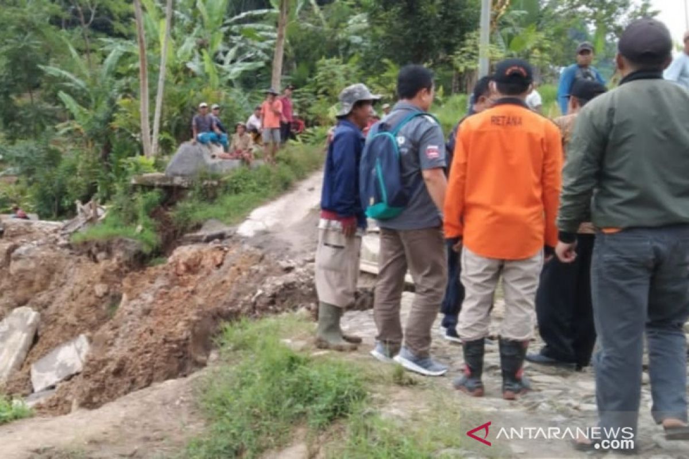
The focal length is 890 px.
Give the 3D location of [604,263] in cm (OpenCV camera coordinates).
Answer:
(118, 16, 404)

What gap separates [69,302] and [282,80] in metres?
12.5

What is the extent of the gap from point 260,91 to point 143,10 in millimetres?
6286

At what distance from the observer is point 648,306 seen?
408 centimetres

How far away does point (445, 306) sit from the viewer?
6.69m

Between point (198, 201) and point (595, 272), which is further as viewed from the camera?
point (198, 201)

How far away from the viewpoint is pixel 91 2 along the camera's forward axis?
32844 millimetres

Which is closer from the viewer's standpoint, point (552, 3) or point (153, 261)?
point (153, 261)

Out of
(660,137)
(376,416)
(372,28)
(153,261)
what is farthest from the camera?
(372,28)

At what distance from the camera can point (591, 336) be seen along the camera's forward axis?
5.74 metres

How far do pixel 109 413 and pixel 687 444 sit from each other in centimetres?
402

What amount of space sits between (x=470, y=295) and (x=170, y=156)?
1439 centimetres

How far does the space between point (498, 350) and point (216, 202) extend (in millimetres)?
9674

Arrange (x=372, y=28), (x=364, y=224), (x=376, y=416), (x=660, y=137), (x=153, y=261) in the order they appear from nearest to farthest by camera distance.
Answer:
(x=660, y=137) < (x=376, y=416) < (x=364, y=224) < (x=153, y=261) < (x=372, y=28)

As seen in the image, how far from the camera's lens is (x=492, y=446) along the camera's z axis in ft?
14.5

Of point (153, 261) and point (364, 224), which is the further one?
point (153, 261)

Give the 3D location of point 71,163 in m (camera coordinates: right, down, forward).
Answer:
(-6.61, -1.59, 21.44)

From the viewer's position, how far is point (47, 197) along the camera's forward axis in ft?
70.7

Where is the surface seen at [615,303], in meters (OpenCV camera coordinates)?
(1.22, 0.33, 3.98)

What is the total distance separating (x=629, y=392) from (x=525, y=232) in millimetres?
1146

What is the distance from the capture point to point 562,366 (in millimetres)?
5840

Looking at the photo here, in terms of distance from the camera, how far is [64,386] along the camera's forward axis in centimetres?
1073

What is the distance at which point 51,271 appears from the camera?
1612cm
